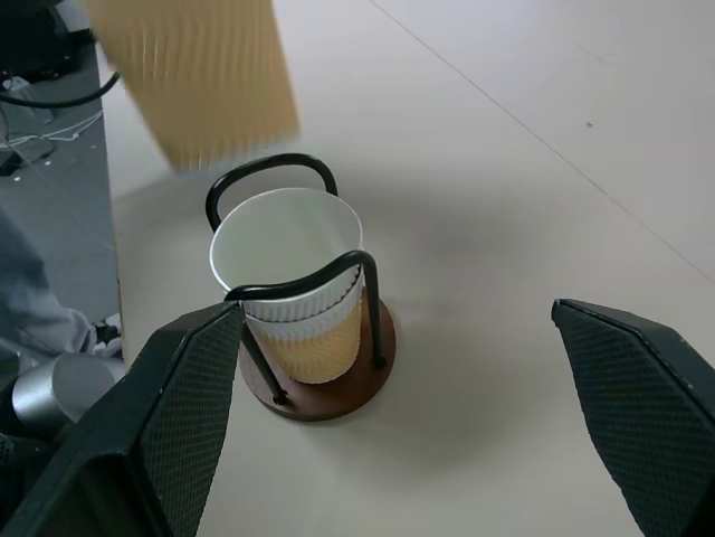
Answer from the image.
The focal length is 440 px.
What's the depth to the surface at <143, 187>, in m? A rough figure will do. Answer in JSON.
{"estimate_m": 0.42}
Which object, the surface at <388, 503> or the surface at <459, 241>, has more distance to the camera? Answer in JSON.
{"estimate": "surface at <459, 241>"}
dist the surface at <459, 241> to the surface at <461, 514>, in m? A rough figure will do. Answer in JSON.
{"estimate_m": 0.19}
